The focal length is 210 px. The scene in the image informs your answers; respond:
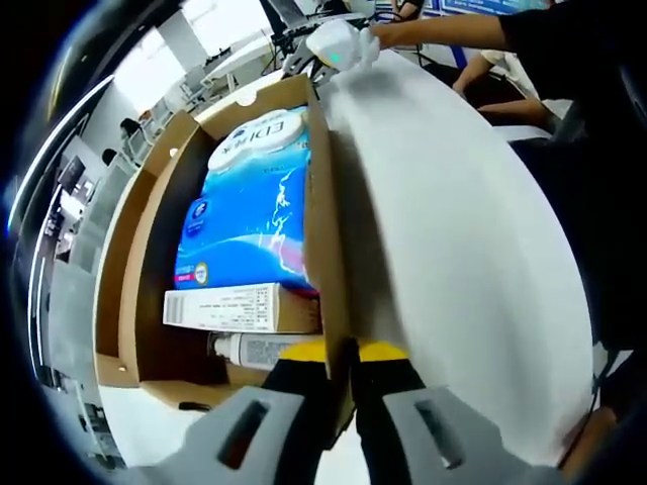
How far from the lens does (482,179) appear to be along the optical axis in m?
0.176

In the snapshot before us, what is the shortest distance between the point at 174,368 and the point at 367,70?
554mm

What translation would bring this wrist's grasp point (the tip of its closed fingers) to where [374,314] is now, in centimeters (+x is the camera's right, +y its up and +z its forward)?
(3.2, -0.3, 3.3)

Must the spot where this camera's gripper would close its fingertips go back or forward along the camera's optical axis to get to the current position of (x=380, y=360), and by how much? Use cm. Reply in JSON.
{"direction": "back", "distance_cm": 4.1}

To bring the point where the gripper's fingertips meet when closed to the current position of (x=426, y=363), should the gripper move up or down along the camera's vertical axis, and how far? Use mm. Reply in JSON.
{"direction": "down", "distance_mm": 37}

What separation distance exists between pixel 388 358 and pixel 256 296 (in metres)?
0.078

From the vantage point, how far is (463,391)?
11.3 cm

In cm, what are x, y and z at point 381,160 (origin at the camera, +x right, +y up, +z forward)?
(4.9, 9.3, 21.5)

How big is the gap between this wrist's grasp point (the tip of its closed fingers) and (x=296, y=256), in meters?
0.049

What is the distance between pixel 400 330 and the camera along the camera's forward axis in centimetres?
14.7

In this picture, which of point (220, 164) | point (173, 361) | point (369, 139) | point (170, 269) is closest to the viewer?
point (173, 361)

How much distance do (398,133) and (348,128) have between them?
0.222 ft

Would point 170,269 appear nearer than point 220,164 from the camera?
Yes

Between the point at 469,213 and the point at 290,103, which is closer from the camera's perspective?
the point at 469,213

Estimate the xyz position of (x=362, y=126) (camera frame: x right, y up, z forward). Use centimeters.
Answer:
(3.3, 15.5, 24.6)

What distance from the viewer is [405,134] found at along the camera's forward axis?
22.3cm

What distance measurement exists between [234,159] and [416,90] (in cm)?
29.7

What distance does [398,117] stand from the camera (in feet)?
0.785

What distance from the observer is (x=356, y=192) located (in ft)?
0.675

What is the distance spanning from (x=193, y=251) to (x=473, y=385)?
0.823ft

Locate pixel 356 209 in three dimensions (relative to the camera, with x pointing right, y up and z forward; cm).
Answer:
(1.8, 3.4, 19.8)

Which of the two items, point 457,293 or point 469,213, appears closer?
point 457,293

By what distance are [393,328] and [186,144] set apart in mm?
292

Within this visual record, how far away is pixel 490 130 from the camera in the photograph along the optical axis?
197 mm

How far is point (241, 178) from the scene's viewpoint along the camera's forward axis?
17.2 cm

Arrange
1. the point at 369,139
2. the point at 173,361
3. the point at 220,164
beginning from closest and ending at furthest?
1. the point at 173,361
2. the point at 220,164
3. the point at 369,139

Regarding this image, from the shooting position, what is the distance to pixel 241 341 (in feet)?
0.466
